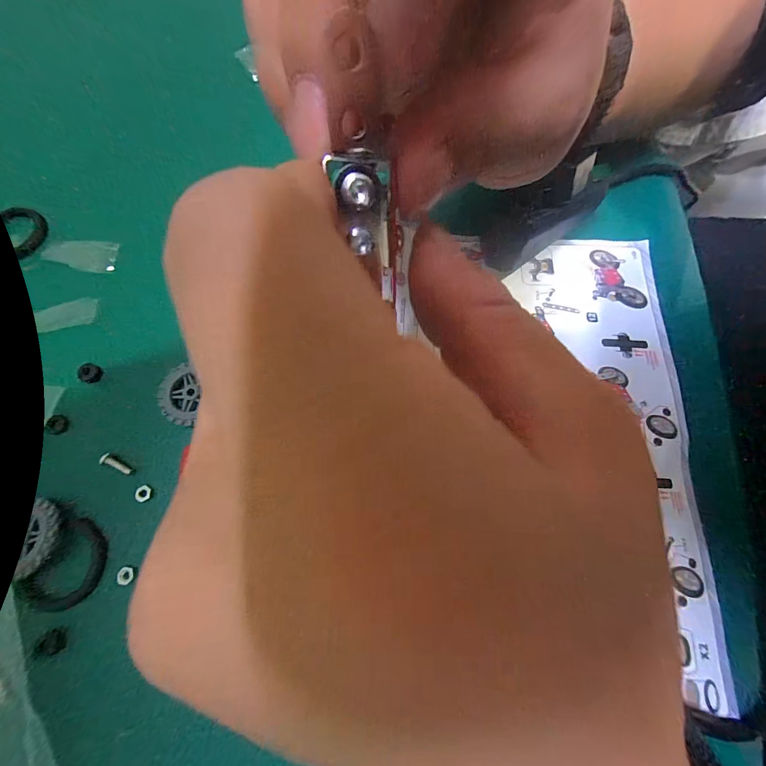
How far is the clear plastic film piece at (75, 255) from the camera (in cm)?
20.1
